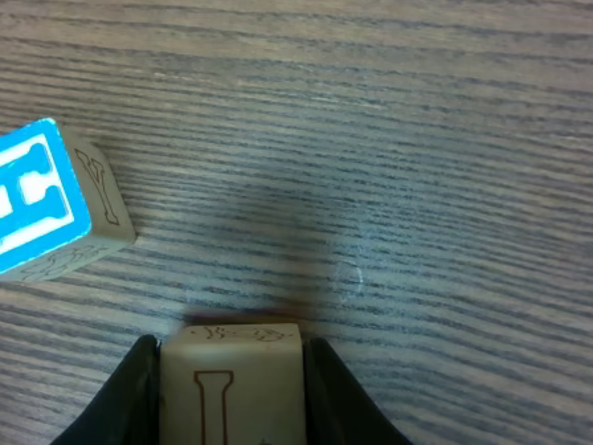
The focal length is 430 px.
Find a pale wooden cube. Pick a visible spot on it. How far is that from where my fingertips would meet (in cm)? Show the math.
Where the fingertips would meet: pixel (246, 362), depth: about 9.5 cm
Pale wooden cube: pixel (232, 367), depth: about 8.3 cm
Ahead = object depth - fingertip depth = 8.3 - 9.5 = -1.2 cm
Right of the fingertips: about -0.3 cm
Down from the fingertips: about -0.3 cm
Straight-line distance = sqrt(ahead^2 + right^2 + down^2) = sqrt((-1.2)^2 + (-0.3)^2 + (-0.3)^2) = 1.3 cm
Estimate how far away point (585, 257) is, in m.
0.113
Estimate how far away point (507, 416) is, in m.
0.109
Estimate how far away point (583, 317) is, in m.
0.111
